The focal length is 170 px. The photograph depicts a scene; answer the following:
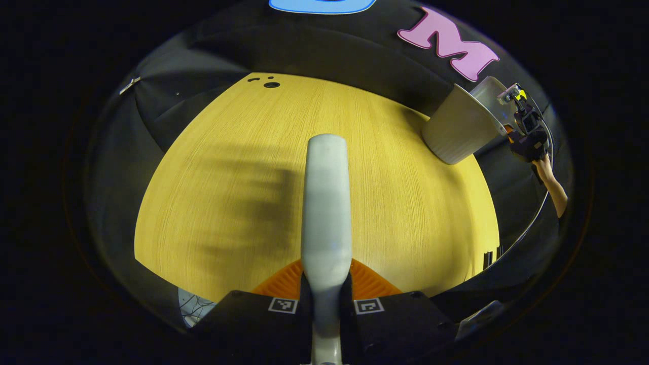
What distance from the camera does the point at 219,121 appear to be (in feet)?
0.93

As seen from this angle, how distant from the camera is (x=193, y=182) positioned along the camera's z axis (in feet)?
0.69

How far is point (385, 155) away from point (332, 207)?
0.908 ft

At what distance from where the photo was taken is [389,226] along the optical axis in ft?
0.85

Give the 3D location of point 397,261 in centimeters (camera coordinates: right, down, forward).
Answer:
(12.7, 14.8, 23.1)

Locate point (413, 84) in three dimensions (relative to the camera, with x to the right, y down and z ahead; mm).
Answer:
(334, -430, 421)

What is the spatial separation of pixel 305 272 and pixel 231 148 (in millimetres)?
270

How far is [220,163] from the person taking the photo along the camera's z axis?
0.24 m

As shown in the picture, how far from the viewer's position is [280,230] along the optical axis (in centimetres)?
21.8

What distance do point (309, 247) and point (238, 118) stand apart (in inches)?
13.61

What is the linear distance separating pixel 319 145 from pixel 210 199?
0.20 meters

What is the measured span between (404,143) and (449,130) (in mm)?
160

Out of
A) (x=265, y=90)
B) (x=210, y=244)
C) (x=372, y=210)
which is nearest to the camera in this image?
(x=210, y=244)

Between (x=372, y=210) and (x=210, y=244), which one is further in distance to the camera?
(x=372, y=210)

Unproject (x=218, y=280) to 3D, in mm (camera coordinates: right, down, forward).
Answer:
(-151, 154, 156)

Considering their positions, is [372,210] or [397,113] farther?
[397,113]

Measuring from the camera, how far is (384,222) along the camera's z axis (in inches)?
10.33

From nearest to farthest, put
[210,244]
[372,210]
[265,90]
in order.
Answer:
[210,244]
[372,210]
[265,90]

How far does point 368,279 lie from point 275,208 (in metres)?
0.17

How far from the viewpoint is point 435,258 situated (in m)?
0.25

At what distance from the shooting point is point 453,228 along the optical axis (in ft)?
0.97

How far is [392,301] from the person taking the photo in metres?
0.06
